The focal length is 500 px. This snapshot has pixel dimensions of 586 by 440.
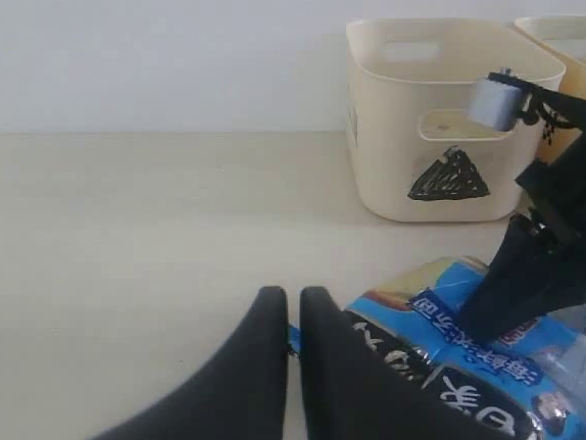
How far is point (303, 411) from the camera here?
0.30 metres

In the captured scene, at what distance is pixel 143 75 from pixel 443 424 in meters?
0.62

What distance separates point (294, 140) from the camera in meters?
0.63

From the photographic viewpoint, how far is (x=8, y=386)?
318 millimetres

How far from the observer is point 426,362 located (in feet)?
0.84

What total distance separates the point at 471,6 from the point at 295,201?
12.18 inches

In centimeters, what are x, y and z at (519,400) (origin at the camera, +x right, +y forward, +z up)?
(10.4, 23.6, -8.3)

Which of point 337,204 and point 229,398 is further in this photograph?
point 337,204

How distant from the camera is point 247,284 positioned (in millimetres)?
395

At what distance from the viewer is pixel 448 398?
0.24m

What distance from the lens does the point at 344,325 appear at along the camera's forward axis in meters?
0.10

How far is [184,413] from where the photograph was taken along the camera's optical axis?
63 mm

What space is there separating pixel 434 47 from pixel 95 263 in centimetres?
44.4

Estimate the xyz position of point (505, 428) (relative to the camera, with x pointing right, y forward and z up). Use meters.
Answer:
(0.094, 0.226, -0.092)

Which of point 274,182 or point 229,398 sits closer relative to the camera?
point 229,398

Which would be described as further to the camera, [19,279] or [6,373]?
[19,279]

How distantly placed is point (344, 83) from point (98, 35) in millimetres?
295

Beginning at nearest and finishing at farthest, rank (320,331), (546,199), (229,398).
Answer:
(229,398) → (320,331) → (546,199)

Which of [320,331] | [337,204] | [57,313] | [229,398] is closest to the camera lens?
[229,398]

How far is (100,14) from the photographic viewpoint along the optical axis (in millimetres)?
572

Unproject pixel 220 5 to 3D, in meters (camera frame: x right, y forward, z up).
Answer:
(-0.083, 0.567, 0.243)

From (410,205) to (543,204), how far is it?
0.20 m

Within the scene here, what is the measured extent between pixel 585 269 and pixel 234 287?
0.796 ft
